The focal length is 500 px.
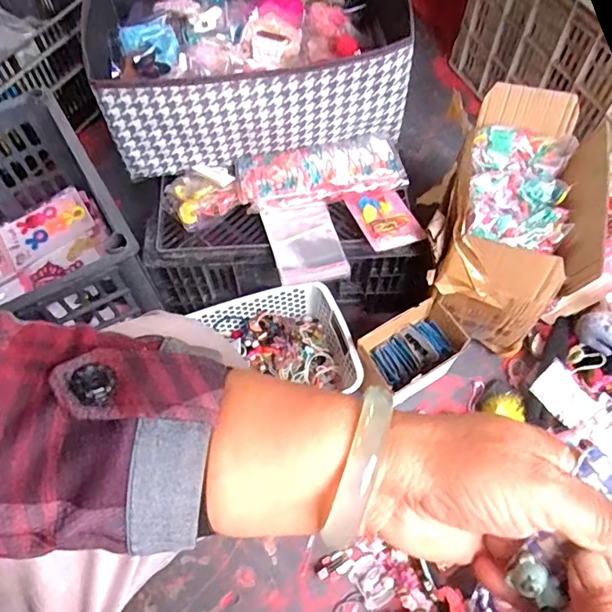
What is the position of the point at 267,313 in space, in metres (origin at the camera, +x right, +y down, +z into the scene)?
(-0.061, 0.011, 0.796)

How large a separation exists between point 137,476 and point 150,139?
0.565 metres

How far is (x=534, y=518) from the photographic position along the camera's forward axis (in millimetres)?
191

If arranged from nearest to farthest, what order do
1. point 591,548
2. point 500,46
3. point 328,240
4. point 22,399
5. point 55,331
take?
1. point 591,548
2. point 22,399
3. point 55,331
4. point 328,240
5. point 500,46

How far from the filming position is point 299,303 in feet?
2.635

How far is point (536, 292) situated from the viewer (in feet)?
2.054

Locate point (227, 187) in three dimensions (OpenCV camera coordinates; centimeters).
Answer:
(-10.8, -16.3, 68.6)

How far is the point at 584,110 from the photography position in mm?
843

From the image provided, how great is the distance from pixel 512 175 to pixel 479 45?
502 mm

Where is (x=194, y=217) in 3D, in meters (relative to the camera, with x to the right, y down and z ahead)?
(-0.152, -0.121, 0.680)

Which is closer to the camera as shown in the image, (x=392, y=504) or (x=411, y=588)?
(x=392, y=504)

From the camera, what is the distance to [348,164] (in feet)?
2.260

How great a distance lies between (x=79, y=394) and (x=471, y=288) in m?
0.546

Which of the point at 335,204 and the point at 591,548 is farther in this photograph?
the point at 335,204

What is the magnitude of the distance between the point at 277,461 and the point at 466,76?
1.136 metres

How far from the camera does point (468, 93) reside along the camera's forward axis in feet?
3.616

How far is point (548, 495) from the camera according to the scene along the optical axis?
0.622ft

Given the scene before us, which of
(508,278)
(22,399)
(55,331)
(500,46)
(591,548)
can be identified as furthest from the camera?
(500,46)

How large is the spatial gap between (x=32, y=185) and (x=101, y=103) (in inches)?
12.82

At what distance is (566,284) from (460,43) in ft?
2.367

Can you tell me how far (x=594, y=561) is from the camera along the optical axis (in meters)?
0.196

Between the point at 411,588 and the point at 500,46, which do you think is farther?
the point at 500,46

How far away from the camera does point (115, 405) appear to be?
20.5 cm
